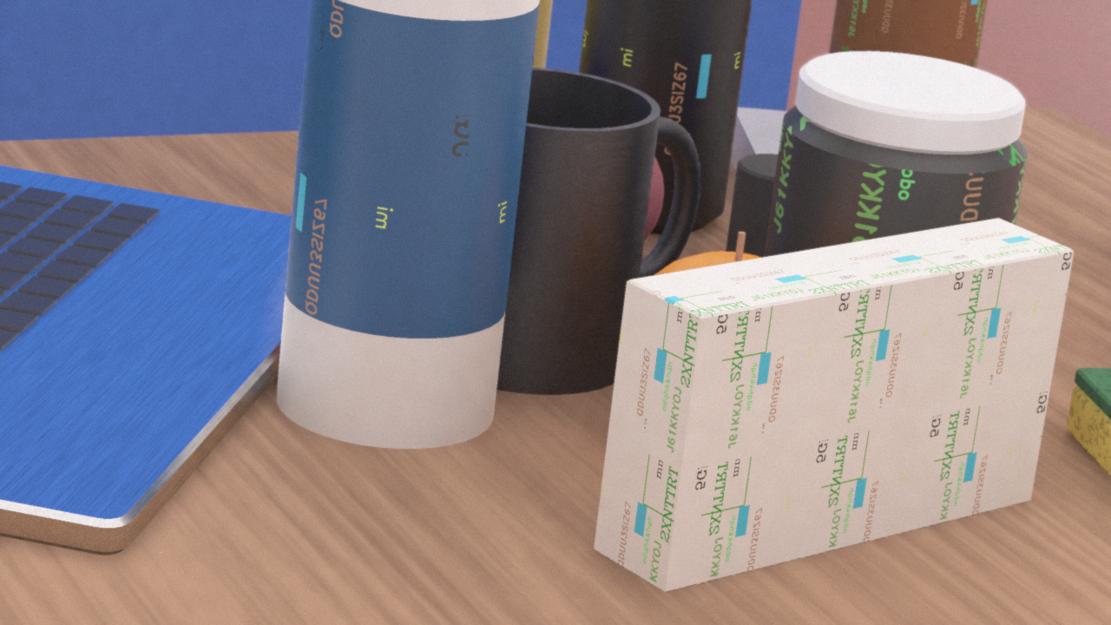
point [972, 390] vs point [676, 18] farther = point [676, 18]
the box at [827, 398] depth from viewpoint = 100 cm
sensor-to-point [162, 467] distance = 100 cm
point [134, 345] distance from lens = 110 cm
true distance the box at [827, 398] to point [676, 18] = 32 cm
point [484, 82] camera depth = 103 cm
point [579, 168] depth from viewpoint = 110 cm
